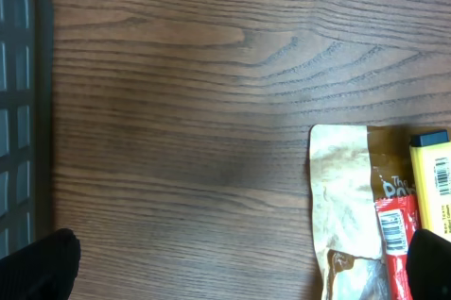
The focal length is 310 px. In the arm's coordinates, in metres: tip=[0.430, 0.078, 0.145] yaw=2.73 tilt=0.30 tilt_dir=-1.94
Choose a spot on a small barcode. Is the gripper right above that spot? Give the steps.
Small barcode: pixel (442, 162)
Where the gripper would land: (238, 150)
Error right in the image: about 0.136 m
Error up in the image: about 0.001 m
Image right, in the arm's axes = (cos(yaw), sin(yaw)) = (cos(2.73), sin(2.73)) = (-0.916, 0.400)
Image up, in the arm's axes = (-sin(yaw), cos(yaw)) = (-0.400, -0.916)
Move = error right * image right + error up * image up = 0.136 * (-0.916, 0.400) + 0.001 * (-0.400, -0.916) = (-0.125, 0.053) m
Goal = tip + move = (0.430, 0.078) + (-0.125, 0.053) = (0.305, 0.131) m
Distance to move = sqrt((-0.125)^2 + 0.053^2) = 0.136 m
Lined up (within 0.02 m)? 0.136 >= 0.02, so no
